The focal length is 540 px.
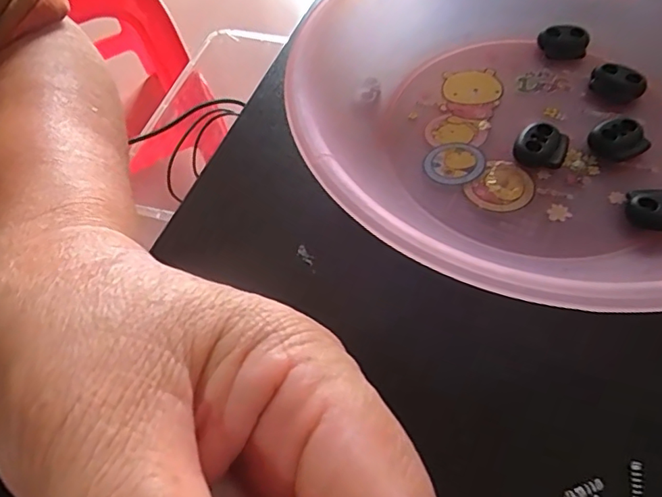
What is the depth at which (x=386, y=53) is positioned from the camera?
247mm

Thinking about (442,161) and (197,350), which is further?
(442,161)

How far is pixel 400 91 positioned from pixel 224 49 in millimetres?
542

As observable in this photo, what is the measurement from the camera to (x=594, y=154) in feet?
0.693

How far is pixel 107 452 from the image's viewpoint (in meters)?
0.083

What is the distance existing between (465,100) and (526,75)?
0.031 meters

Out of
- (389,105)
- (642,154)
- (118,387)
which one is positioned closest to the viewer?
(118,387)

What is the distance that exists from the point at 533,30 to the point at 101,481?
0.255 m

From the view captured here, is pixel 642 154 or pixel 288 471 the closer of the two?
pixel 288 471

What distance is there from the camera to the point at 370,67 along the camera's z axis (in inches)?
9.52

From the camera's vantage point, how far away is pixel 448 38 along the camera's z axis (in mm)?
258

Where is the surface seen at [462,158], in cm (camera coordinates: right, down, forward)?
(5.2, -3.6, 21.5)

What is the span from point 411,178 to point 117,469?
0.521 ft

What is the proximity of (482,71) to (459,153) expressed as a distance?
0.171 ft

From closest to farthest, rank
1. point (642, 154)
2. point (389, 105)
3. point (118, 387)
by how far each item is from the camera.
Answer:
point (118, 387)
point (642, 154)
point (389, 105)

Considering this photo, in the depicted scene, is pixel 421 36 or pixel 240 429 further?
pixel 421 36

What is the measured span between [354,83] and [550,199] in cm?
9.6

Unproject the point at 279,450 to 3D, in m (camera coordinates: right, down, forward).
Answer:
(-0.009, 0.035, 0.094)

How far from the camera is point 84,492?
7.9 centimetres

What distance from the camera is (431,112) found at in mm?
232

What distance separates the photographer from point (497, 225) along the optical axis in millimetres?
200

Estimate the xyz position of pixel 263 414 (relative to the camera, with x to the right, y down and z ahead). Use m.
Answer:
(-0.012, 0.029, 0.095)

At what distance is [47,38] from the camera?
9.20 inches
